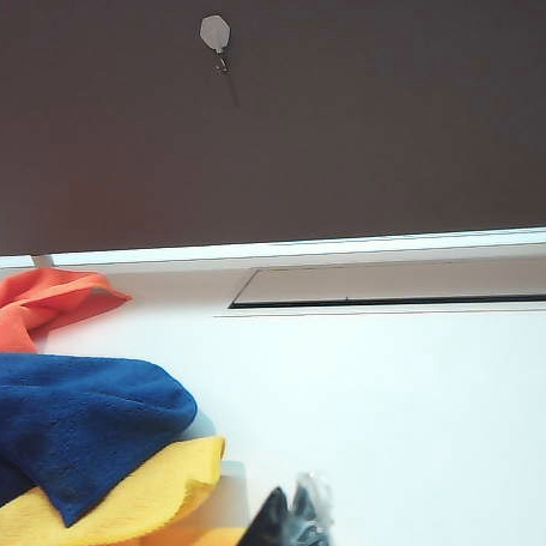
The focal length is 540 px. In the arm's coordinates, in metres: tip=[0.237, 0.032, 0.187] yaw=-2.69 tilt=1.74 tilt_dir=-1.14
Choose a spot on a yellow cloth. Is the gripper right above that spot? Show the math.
Yellow cloth: pixel (23, 538)
Going straight down, the gripper lands: below the picture
Error right in the picture ~ -0.167 m
Error up in the picture ~ 0.123 m
Picture right, in the arm's axes = (cos(yaw), sin(yaw)) = (cos(-2.69), sin(-2.69)) = (-0.900, -0.436)
Picture up, in the arm's axes = (-sin(yaw), cos(yaw)) = (0.436, -0.900)
Move = error right * picture right + error up * picture up = -0.167 * (-0.900, -0.436) + 0.123 * (0.436, -0.900) = (0.204, -0.038) m
New position = tip + move = (0.237, 0.032) + (0.204, -0.038) = (0.441, -0.006) m
Length of the move = sqrt(0.204**2 + (-0.038)**2) = 0.208 m
Lined up (within 0.02 m)? 0.208 >= 0.02, so no
